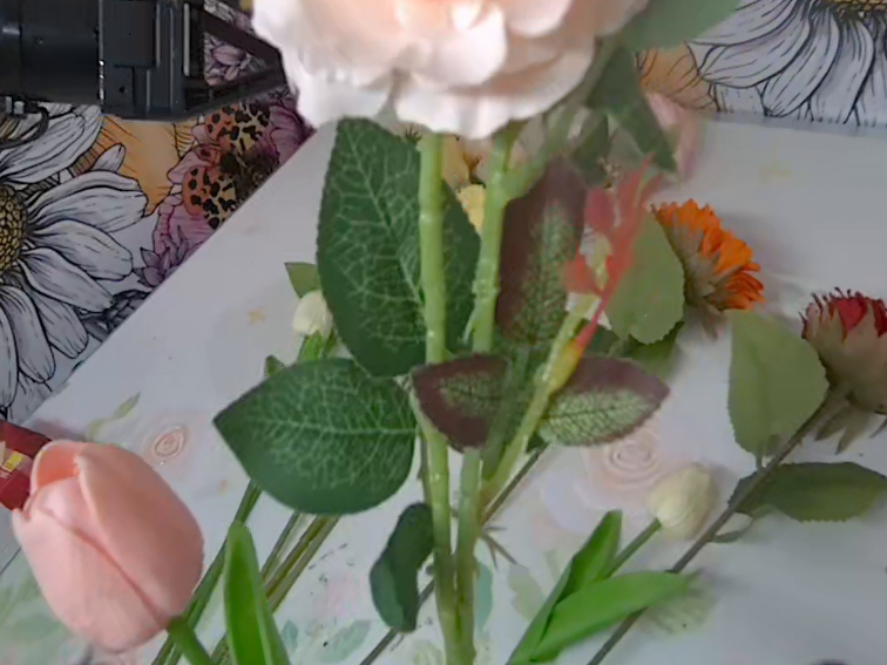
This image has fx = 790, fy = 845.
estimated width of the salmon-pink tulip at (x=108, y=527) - 0.04 metres.
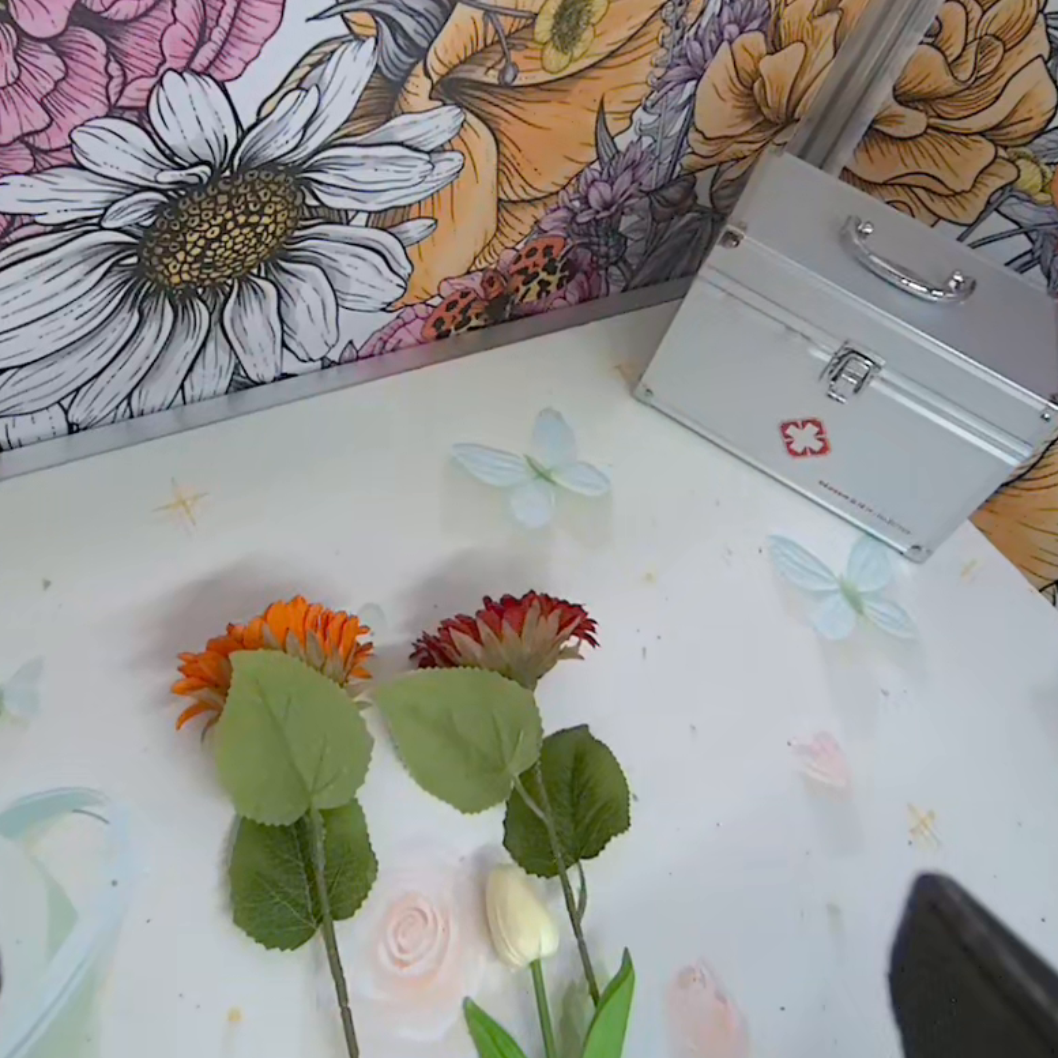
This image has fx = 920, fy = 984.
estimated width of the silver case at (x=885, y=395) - 0.25 metres.
